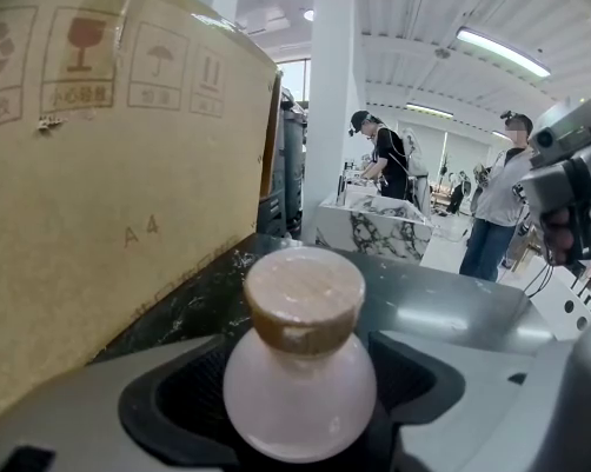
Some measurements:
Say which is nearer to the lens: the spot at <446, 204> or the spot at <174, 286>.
spot at <174, 286>
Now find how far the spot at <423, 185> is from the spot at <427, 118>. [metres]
4.43
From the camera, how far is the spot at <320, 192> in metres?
1.25
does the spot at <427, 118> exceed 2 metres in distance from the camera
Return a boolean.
True
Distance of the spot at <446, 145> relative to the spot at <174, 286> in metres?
6.41
